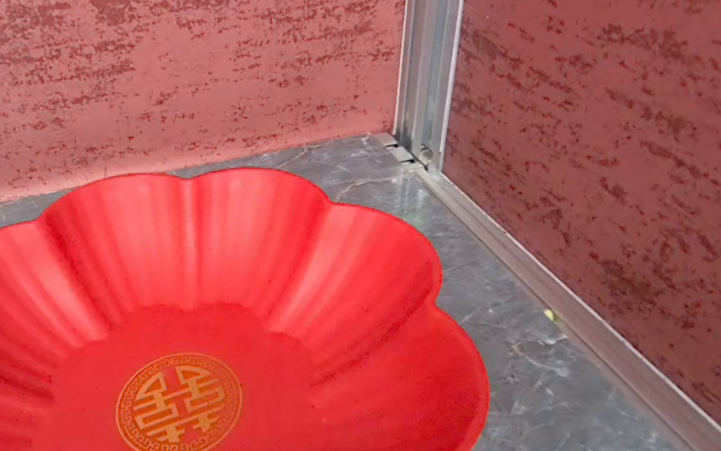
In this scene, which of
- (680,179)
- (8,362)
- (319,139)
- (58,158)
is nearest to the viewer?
(8,362)

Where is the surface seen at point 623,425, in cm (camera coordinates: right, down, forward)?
(10.9, 8.2, 27.3)

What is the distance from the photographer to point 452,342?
23.5cm

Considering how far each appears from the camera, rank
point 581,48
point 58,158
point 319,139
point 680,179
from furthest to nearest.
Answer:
1. point 319,139
2. point 58,158
3. point 581,48
4. point 680,179

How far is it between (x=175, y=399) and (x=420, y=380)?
0.12 meters

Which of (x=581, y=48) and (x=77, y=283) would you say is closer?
(x=77, y=283)

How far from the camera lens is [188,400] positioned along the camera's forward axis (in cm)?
26.2

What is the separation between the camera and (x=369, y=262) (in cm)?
30.1

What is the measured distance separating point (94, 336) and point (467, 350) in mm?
193

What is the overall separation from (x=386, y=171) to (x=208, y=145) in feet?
0.50

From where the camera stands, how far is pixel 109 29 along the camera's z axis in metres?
0.40

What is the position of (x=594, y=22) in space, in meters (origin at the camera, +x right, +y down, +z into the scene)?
(0.129, -0.109, 0.373)

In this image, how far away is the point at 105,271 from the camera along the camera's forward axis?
12.00 inches

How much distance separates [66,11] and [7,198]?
0.15 metres

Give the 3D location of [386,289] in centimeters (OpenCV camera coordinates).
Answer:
(1.0, 3.0, 28.8)

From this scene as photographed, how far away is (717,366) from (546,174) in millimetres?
149

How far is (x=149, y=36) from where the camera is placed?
41.1 centimetres

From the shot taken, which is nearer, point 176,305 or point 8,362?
point 8,362

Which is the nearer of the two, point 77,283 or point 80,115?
point 77,283

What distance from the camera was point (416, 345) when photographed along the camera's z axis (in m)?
0.25

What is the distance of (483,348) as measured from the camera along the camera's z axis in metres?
0.31

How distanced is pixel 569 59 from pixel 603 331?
160mm

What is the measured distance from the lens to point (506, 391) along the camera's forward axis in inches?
11.23
